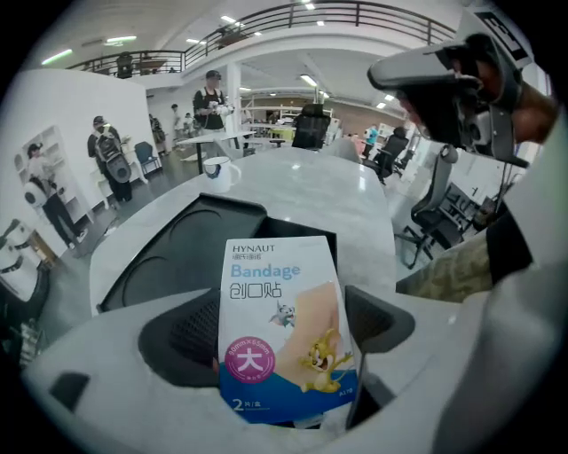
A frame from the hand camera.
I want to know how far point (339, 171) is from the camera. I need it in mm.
603
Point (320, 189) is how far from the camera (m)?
0.44
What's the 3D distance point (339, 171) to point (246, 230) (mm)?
587
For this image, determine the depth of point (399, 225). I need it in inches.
61
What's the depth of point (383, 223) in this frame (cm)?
33
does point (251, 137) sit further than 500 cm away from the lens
no
